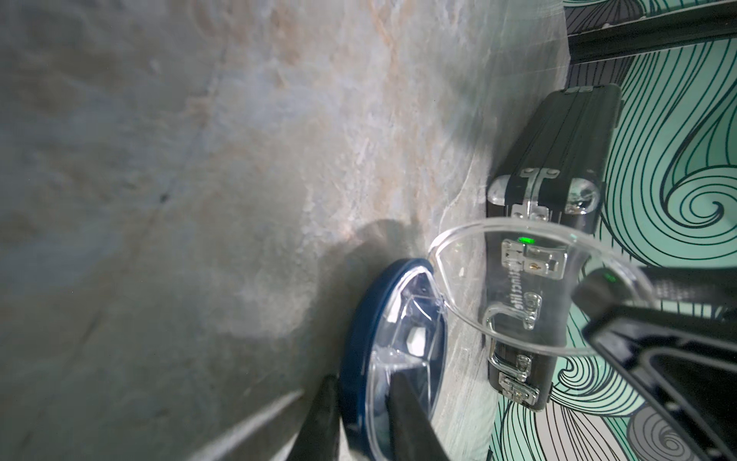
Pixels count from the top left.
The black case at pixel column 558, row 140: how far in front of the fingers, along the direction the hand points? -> 6 inches more.
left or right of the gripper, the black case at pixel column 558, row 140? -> Right, as far as I can tell.
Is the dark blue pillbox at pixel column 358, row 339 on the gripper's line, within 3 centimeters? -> yes
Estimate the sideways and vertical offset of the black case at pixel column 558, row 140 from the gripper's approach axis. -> It's 6 inches right and 2 inches up in the gripper's frame.
